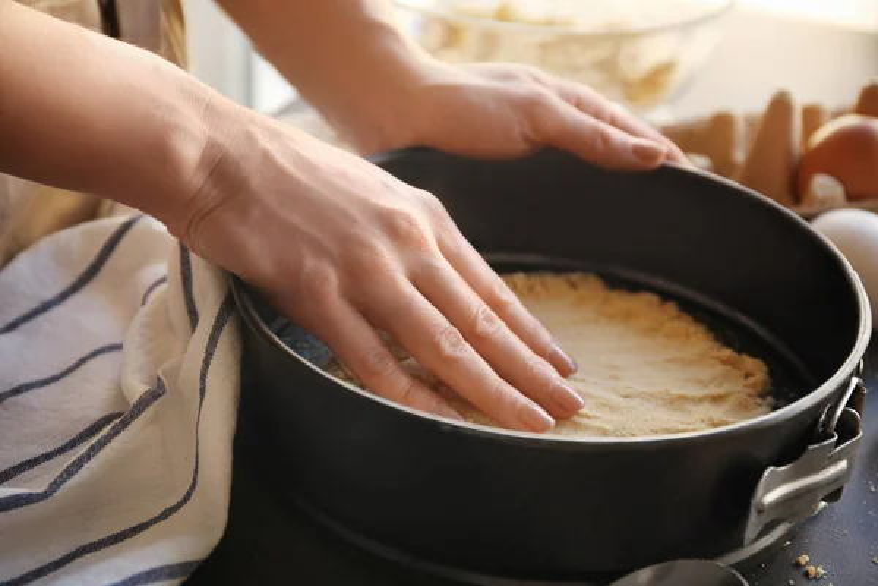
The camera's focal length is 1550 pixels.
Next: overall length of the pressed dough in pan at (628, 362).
18.7 centimetres
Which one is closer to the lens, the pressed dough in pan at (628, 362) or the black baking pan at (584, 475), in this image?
the black baking pan
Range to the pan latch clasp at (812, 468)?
53.7 centimetres
